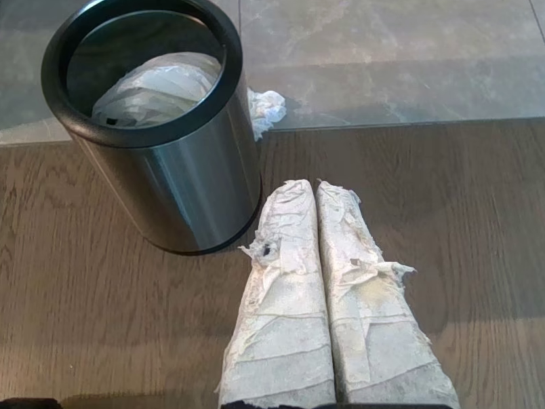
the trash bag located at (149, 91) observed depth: 485 mm.
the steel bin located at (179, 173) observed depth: 498 mm.
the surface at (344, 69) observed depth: 868 mm.
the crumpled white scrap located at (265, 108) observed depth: 796 mm.
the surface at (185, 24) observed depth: 523 mm.
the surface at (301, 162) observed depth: 789 mm.
